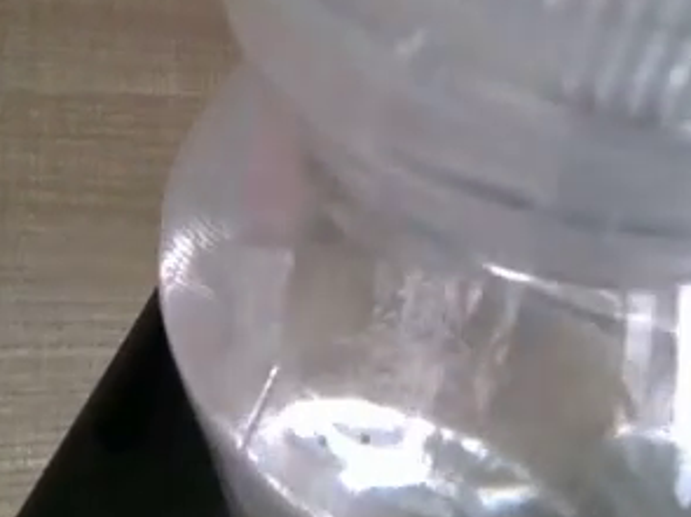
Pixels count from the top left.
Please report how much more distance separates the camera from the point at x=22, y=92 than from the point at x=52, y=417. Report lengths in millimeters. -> The point at x=22, y=92 sits 39 mm further back.
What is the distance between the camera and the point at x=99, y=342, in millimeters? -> It's 220 mm away.
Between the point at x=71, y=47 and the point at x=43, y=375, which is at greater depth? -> That would be the point at x=71, y=47.
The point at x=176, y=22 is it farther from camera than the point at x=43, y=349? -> yes
